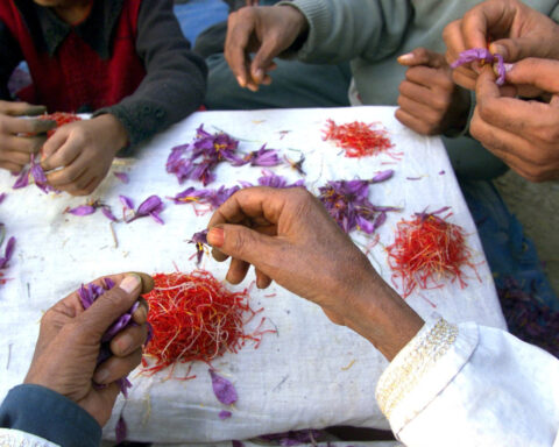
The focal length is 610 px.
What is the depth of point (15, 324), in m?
0.494
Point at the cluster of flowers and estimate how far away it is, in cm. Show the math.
Pixel: (212, 156)
Endpoints: (167, 160), (276, 153)
Size in the image = sqrt((276 - 167)^2 + (160 - 153)^2) = 109 px
Real size: about 11.4 cm
Depth = focal length * real size / size in the image = 610 * 11.4 / 109 = 63.8 cm
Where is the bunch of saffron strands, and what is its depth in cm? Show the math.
Pixel: (196, 320)
Endpoints: (153, 327), (262, 310)
Size in the image = sqrt((262 - 153)^2 + (327 - 310)^2) = 110 px
Real size: about 9.0 cm
Depth = focal length * real size / size in the image = 610 * 9.0 / 110 = 49.9 cm
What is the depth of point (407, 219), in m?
0.568
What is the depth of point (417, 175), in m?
0.607
